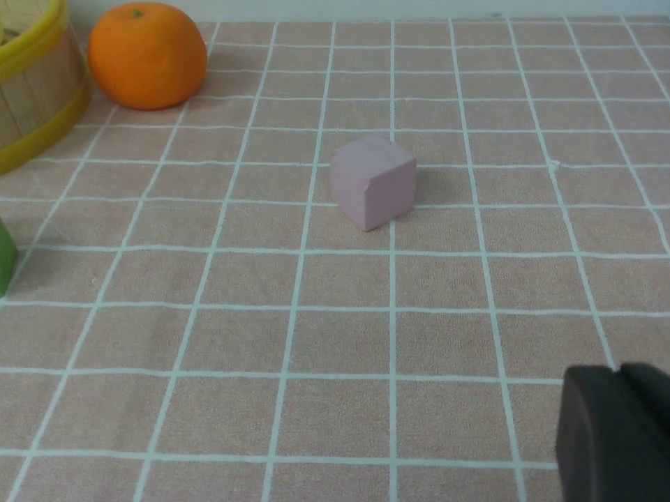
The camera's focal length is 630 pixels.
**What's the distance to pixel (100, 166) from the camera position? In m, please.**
approximately 0.409 meters

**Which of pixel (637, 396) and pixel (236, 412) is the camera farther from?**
pixel (236, 412)

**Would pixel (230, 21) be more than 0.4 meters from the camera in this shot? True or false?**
true

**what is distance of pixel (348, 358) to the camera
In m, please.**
approximately 0.292 meters

